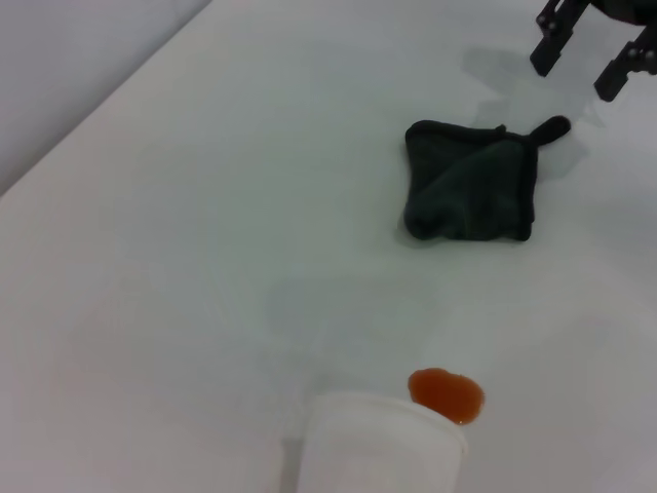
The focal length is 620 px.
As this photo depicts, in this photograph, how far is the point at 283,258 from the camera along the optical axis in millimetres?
400

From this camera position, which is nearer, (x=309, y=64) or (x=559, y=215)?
(x=559, y=215)

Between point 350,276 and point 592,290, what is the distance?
5.84 inches

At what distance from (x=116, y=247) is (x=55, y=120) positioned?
14.0cm

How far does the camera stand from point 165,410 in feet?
1.071

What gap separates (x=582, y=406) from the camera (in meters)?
0.332

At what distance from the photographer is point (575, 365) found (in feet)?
1.147

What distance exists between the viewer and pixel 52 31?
1.465ft

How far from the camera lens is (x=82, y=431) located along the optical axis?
318 millimetres

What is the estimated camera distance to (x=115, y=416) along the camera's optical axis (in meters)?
0.324

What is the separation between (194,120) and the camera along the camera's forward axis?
49.7cm

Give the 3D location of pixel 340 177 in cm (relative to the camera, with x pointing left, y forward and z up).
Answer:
(-1.4, 45.5, 5.3)

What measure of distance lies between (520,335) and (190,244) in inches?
8.32

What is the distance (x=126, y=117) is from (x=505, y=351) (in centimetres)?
33.6

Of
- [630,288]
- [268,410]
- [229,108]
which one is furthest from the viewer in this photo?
[229,108]

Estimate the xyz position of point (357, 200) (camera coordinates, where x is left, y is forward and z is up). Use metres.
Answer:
(-0.025, 0.438, 0.034)

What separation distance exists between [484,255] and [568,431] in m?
0.123

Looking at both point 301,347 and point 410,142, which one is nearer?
point 301,347

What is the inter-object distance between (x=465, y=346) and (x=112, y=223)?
0.790 feet

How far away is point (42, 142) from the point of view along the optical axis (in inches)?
18.59

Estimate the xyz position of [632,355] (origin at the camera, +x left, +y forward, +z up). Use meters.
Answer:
(-0.175, 0.355, -0.060)

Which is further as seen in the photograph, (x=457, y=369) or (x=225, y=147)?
(x=225, y=147)

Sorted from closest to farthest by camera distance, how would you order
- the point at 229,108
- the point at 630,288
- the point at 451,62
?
the point at 630,288 → the point at 229,108 → the point at 451,62
